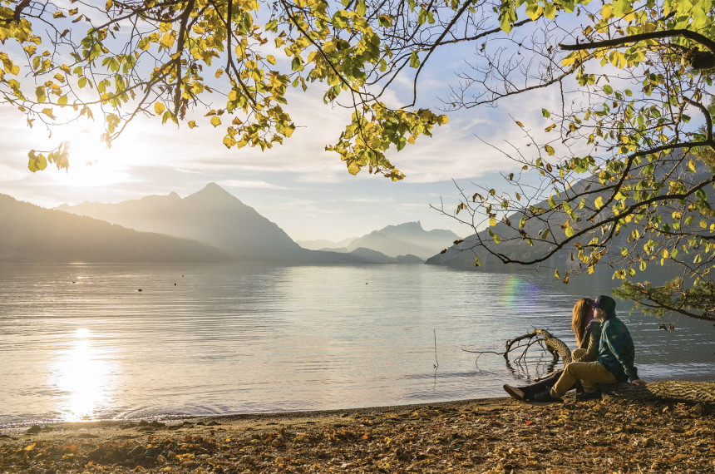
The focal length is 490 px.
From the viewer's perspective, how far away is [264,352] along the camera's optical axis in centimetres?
2873

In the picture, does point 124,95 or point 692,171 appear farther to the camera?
point 692,171

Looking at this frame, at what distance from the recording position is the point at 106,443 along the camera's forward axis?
862 cm

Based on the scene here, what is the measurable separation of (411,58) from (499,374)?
18.8 meters

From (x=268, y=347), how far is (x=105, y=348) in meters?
10.2

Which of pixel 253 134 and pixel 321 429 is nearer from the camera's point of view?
pixel 253 134

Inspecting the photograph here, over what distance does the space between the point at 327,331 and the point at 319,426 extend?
26.7 meters

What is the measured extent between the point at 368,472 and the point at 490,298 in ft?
244

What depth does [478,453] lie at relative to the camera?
7.83 meters

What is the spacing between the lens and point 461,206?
22.9 ft

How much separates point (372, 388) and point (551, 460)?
41.7 feet

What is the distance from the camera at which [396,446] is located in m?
8.28

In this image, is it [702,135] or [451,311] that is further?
[451,311]

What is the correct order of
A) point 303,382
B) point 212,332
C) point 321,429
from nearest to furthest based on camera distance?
point 321,429
point 303,382
point 212,332

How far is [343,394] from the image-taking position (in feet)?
61.1

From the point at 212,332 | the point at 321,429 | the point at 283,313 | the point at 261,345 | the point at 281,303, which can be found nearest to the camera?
the point at 321,429

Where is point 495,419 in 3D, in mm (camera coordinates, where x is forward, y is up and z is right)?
(10312, -3868, 2916)

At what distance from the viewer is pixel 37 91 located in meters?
6.46

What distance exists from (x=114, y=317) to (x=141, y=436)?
42.5m

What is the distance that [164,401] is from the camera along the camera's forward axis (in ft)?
58.6

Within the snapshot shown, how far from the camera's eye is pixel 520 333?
1512 inches

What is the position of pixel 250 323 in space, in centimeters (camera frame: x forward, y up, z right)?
(4422, -782, -971)

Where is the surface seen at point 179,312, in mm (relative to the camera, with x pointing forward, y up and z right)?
(53750, -8312, -19701)
